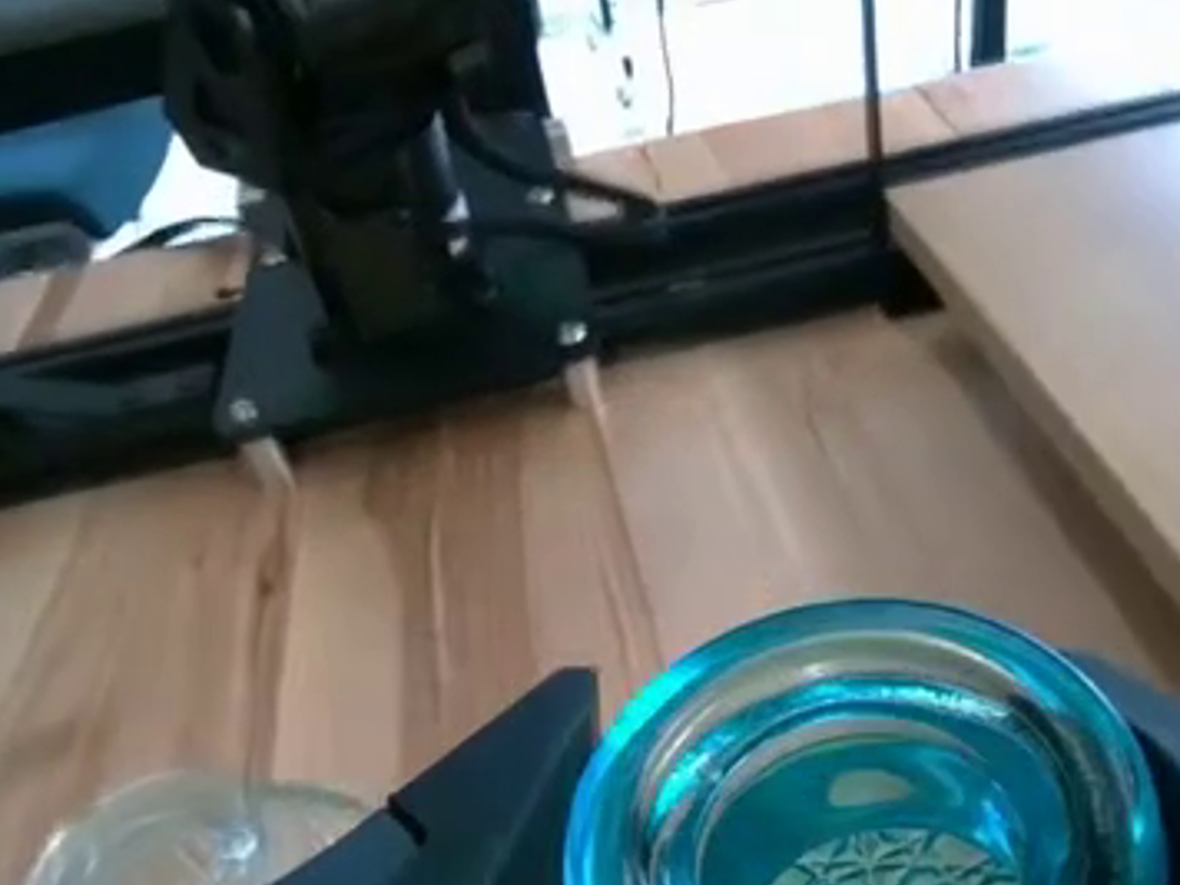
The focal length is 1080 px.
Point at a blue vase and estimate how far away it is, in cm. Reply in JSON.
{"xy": [870, 860], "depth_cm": 8.1}
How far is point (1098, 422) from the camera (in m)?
0.25
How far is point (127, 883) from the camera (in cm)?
15.6
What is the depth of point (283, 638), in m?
0.30
